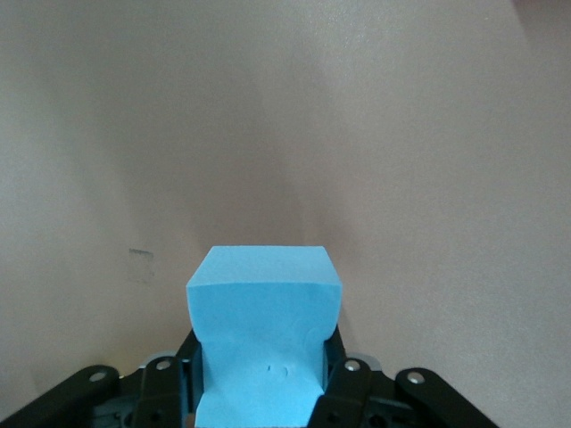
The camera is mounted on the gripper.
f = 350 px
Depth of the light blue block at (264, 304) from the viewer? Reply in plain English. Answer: It's 5.0 inches away.
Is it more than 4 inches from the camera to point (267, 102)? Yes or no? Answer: Yes
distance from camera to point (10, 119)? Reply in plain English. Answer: Point (10, 119) sits about 10.5 inches away.
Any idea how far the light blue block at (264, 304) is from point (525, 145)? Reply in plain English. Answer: It comes to 7.0 inches.
